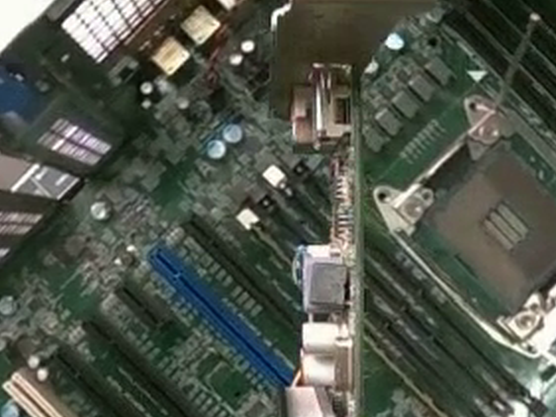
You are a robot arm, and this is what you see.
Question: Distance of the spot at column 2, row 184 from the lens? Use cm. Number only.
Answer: 25.5

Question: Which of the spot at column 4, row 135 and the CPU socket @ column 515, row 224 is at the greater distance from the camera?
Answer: CPU socket @ column 515, row 224

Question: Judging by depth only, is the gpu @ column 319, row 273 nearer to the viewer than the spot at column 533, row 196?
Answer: Yes

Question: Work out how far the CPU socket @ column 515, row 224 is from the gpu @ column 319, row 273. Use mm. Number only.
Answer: 210

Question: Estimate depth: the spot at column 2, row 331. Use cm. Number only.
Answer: 33.8

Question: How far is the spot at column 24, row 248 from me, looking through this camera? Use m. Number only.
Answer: 0.340

